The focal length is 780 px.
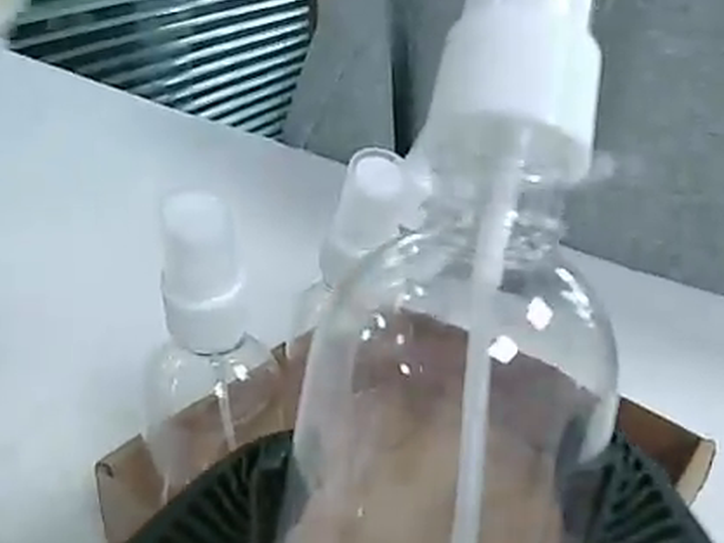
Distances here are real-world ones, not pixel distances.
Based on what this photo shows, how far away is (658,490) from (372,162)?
0.539 ft

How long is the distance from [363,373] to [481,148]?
1.34 inches

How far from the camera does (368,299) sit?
10.8 cm

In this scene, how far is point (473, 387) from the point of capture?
0.097m

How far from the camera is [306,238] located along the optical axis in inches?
19.80

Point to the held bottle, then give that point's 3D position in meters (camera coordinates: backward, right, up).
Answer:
(440, 387), at (-0.098, 0.010, -0.015)

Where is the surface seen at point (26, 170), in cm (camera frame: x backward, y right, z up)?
(-53.5, -21.7, 6.5)

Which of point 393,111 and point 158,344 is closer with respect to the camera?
point 158,344

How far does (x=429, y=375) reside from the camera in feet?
0.324

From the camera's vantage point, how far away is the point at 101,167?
55.1 centimetres

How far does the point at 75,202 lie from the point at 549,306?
1.491 feet

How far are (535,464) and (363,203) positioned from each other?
0.155 meters

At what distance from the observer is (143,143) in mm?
591

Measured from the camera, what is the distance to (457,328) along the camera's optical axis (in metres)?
0.100

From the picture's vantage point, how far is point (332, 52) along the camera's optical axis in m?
0.528

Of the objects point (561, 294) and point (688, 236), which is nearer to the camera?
point (561, 294)

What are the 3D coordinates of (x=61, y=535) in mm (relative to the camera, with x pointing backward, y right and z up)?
(-298, -112, -99)
